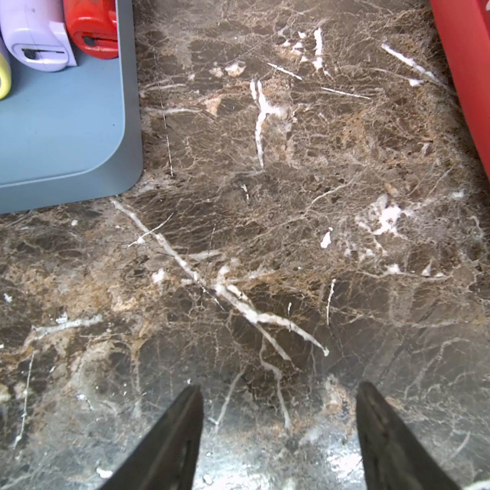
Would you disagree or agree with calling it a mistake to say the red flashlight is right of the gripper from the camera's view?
agree
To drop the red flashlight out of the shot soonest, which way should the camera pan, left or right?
right
